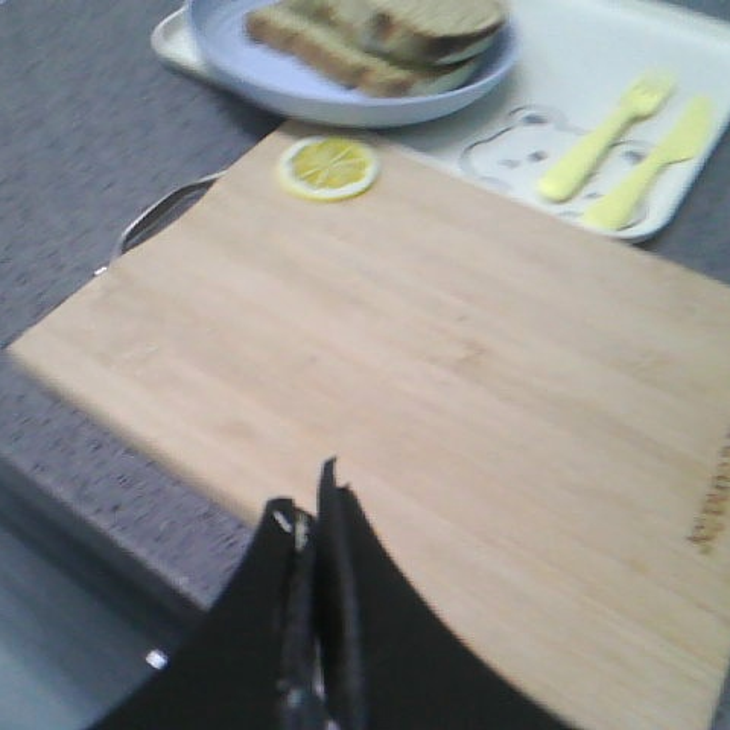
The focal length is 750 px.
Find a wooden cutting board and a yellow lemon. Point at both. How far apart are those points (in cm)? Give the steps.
Wooden cutting board: at (552, 409), depth ≈ 34.0 cm
Yellow lemon: at (323, 168), depth ≈ 44.4 cm
Gap across the image ≈ 16.8 cm
Depth gap = 44.4 − 34.0 = 10.4 cm
Straight-line distance = √(gap across the image² + depth gap²) = √(16.8² + 10.4²) = 19.8 cm
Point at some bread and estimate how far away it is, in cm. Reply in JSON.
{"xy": [279, 26], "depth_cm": 50.7}
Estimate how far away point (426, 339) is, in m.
0.366
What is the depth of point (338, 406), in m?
0.340
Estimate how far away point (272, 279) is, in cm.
39.1
